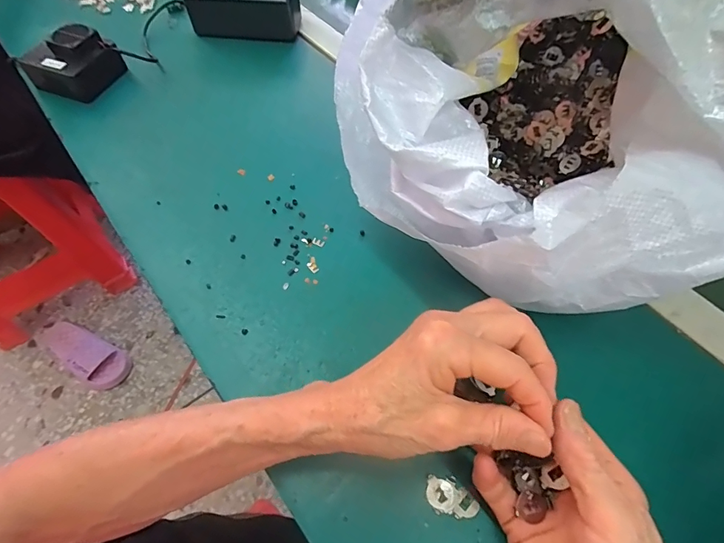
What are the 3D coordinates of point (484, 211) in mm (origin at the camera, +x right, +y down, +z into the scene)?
(73, -35, 252)

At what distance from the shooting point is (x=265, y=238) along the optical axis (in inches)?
14.34

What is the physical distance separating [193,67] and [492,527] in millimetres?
546

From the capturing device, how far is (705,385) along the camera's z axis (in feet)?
0.997

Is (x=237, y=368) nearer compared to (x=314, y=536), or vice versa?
(x=314, y=536)

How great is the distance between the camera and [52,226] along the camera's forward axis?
3.439ft

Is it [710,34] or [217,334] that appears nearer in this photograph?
[710,34]

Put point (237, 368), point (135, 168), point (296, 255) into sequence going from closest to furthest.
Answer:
point (237, 368) < point (296, 255) < point (135, 168)

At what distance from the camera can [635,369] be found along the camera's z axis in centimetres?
31.8

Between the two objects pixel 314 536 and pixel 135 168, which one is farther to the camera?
pixel 135 168

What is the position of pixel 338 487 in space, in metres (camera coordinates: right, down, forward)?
(-0.015, 0.136, 0.266)

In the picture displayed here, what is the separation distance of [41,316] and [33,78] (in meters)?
0.947

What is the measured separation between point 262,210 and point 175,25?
13.35 inches

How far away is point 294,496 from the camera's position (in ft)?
0.859

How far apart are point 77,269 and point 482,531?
1.266m

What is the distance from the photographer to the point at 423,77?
0.273 metres

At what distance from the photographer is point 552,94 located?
0.384 m

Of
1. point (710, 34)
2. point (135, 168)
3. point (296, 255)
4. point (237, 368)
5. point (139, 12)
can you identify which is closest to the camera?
point (710, 34)

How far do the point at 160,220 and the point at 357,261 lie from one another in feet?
0.590

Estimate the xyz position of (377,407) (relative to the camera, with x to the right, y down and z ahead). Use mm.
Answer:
(8, 68, 212)

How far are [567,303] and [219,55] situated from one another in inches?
19.12

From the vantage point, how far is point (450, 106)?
29.1cm

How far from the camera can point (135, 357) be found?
1.103m
